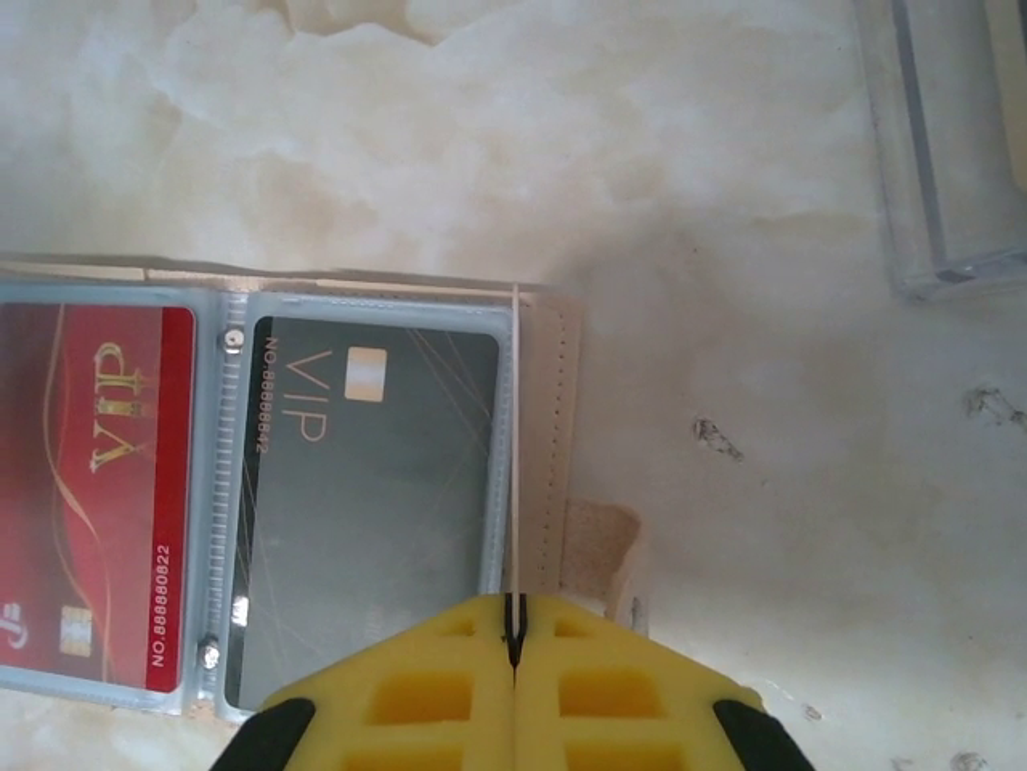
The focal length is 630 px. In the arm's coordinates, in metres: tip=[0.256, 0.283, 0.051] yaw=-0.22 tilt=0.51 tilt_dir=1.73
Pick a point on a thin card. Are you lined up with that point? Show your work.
Thin card: pixel (369, 424)
Going straight down, the gripper lands at: (554, 563)
Gap right in the image ≈ -0.037 m
Gap up in the image ≈ 0.029 m
Image right, in the arm's axes = (cos(yaw), sin(yaw)) = (cos(-0.22), sin(-0.22)) = (0.976, -0.218)
Image up, in the arm's axes = (-sin(yaw), cos(yaw)) = (0.218, 0.976)
Move = gap right × image right + gap up × image up = -0.037 × (0.976, -0.218) + 0.029 × (0.218, 0.976) = (-0.030, 0.036) m
Target = tip + move = (0.256, 0.283) + (-0.030, 0.036) = (0.226, 0.319) m
Distance to move = √((-0.030)² + 0.036²) = 0.047 m
Lined up (within 0.02 m)? 0.047 ≥ 0.02, so no
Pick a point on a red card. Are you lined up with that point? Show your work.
Red card: pixel (93, 376)
Going straight down, the gripper lands at: (554, 563)
Gap right in the image ≈ -0.104 m
Gap up in the image ≈ 0.040 m
Image right, in the arm's axes = (cos(yaw), sin(yaw)) = (cos(-0.22), sin(-0.22)) = (0.976, -0.218)
Image up, in the arm's axes = (-sin(yaw), cos(yaw)) = (0.218, 0.976)
Move = gap right × image right + gap up × image up = -0.104 × (0.976, -0.218) + 0.040 × (0.218, 0.976) = (-0.093, 0.062) m
Target = tip + move = (0.256, 0.283) + (-0.093, 0.062) = (0.163, 0.345) m
Distance to move = √((-0.093)² + 0.062²) = 0.112 m
Lined up (within 0.02 m)? 0.112 ≥ 0.02, so no
